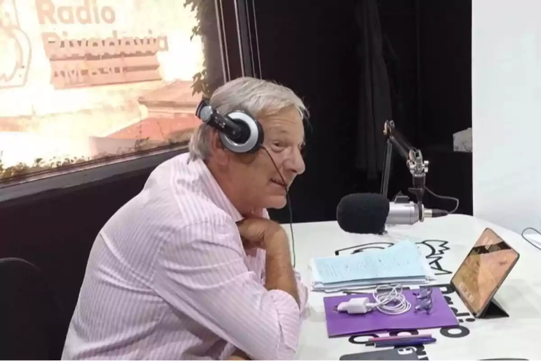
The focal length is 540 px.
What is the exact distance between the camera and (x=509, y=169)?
1.88m

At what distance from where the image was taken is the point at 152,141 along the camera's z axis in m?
2.33

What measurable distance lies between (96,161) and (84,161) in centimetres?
5

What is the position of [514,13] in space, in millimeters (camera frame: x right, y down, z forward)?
(790, -541, 1766)

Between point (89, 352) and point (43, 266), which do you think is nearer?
point (89, 352)

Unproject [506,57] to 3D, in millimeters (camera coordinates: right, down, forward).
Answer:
(782, -407, 1806)

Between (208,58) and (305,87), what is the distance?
2.22 ft

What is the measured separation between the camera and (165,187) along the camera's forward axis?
1.06m

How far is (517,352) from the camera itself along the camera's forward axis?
1.07 meters

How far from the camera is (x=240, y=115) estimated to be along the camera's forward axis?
1.09 metres

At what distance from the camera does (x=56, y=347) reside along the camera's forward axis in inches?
43.9

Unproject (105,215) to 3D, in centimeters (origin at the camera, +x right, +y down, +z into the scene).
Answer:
(-58, 12, 191)

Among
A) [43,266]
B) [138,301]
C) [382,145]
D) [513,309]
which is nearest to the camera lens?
[138,301]

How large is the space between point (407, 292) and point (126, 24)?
155 cm

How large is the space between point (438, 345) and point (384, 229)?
0.80 meters

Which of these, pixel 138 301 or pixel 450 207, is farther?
pixel 450 207

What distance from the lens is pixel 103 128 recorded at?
83.3 inches

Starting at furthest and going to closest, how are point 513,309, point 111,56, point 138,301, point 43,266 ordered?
point 111,56
point 43,266
point 513,309
point 138,301

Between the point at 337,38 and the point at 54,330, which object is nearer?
the point at 54,330

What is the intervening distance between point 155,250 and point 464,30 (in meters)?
2.81

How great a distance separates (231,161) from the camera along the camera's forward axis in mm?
1119

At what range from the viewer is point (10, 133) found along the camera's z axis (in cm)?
178

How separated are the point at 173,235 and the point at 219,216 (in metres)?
0.09
